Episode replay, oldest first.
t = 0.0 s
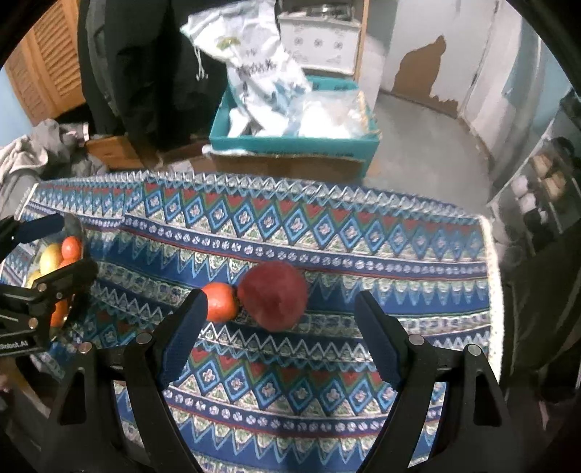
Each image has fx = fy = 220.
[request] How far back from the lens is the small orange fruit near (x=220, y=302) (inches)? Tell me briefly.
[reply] About 8.6 inches.
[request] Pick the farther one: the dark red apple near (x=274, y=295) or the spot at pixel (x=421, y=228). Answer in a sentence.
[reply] The spot at pixel (x=421, y=228) is further away.
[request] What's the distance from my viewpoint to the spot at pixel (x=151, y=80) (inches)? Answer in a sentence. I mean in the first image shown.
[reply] The camera is 15.4 inches from the spot at pixel (x=151, y=80).
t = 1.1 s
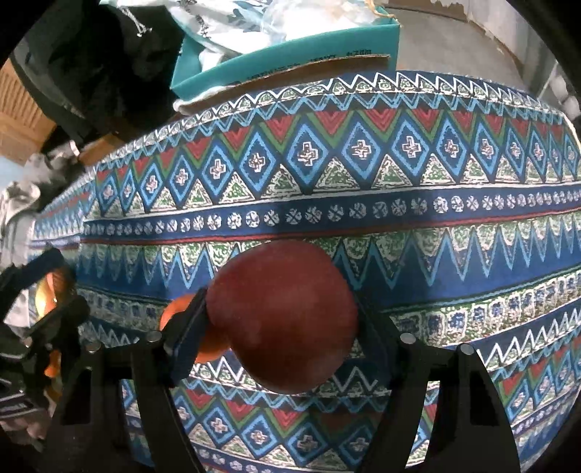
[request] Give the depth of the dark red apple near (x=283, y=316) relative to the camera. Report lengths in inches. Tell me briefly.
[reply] About 3.0 inches from the camera.
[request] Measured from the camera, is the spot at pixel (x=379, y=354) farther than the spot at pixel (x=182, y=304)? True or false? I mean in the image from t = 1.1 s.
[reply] False
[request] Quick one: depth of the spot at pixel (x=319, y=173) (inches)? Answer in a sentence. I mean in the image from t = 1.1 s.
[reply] That's 5.6 inches.
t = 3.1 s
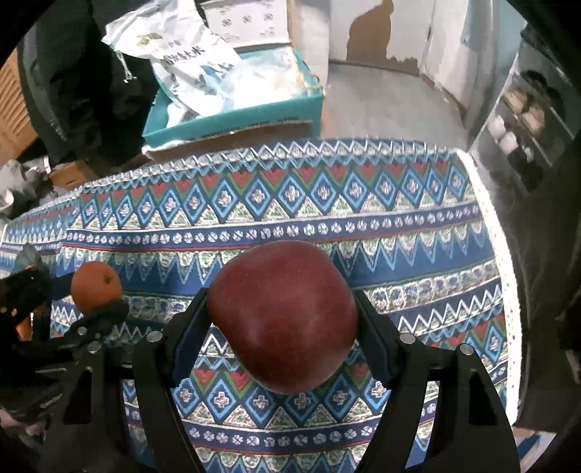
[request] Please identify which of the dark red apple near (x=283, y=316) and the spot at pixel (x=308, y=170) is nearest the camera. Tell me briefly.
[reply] The dark red apple near (x=283, y=316), it seems.
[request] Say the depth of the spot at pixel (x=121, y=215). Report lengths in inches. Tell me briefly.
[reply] About 9.4 inches.
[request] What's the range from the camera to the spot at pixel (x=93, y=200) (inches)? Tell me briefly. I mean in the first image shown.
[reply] Depth: 12.8 inches.
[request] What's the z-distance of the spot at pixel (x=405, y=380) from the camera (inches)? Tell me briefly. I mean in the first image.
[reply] Looks like 2.1 inches.
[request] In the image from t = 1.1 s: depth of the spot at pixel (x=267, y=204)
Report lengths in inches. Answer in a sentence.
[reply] I'd say 6.0 inches.
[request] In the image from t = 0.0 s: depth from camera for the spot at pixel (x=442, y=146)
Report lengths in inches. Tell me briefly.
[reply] Around 37.0 inches.
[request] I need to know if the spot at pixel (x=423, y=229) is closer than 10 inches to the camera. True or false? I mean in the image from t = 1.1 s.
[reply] True
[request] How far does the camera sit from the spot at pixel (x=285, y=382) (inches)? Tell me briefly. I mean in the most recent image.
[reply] Maybe 3.3 inches.
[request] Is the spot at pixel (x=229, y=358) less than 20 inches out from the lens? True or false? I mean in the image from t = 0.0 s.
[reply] True
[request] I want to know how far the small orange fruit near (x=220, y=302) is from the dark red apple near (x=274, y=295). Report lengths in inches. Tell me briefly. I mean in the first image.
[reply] Best guess: 2.4 inches.
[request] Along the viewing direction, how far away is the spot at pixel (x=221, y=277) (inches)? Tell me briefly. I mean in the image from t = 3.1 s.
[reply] Roughly 4.1 inches from the viewpoint.
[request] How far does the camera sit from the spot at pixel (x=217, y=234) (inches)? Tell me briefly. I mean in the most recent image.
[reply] 9.0 inches or so.
